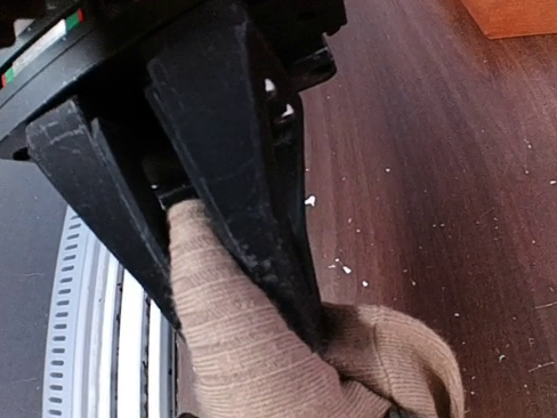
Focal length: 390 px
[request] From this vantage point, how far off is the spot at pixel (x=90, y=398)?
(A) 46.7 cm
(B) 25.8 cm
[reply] (B)
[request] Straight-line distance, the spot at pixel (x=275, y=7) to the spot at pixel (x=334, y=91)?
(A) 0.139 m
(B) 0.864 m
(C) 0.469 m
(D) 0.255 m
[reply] (D)
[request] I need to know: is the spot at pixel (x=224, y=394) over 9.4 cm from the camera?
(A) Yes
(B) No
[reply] (B)
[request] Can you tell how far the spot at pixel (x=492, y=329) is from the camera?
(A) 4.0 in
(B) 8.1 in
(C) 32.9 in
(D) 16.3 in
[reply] (B)
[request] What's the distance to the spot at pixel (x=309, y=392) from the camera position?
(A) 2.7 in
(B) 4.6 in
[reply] (A)
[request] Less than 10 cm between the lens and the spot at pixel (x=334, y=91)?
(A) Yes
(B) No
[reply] (B)
